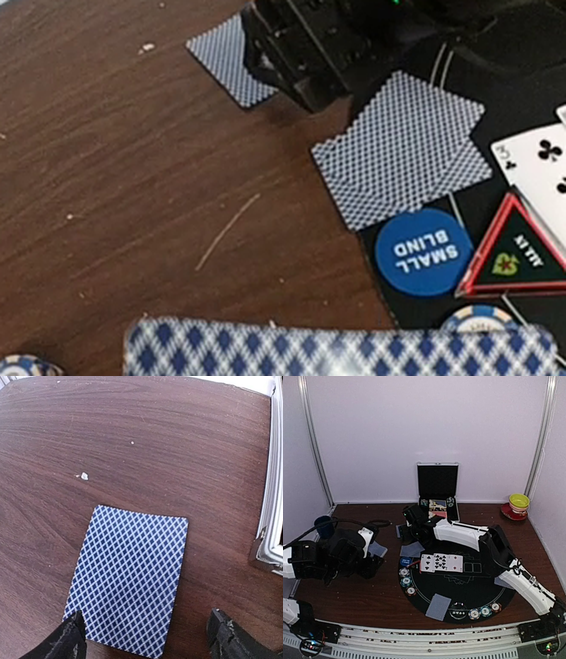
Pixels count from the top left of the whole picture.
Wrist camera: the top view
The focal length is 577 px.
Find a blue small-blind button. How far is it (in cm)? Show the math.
Pixel: (422, 250)
Edges: (380, 230), (462, 271)
Span in pixels = sqrt((462 - 380)^2 + (271 - 230)^2) = 92 px
True span ≈ 4.7 cm
Depth = focal length * true span / span in pixels = 577 * 4.7 / 92 = 29.5 cm
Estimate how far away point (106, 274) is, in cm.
30.4
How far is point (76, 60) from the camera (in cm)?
38.7
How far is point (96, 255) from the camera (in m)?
0.310
